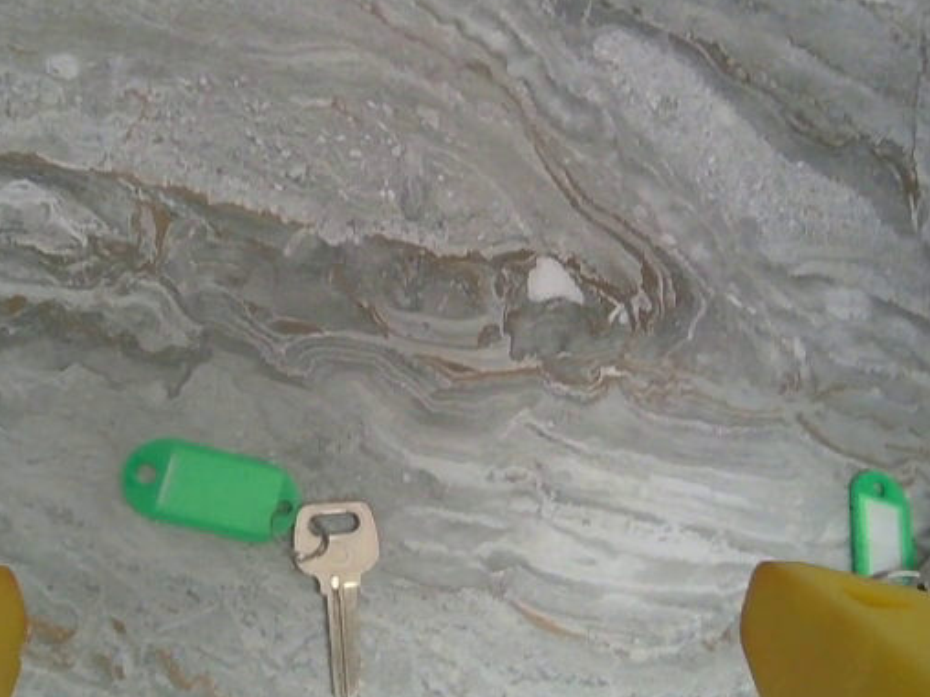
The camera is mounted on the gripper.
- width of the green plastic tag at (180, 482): 21 mm
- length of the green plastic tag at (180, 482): 48 mm
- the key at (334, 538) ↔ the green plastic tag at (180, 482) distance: 46 mm
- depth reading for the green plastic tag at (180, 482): 197 mm
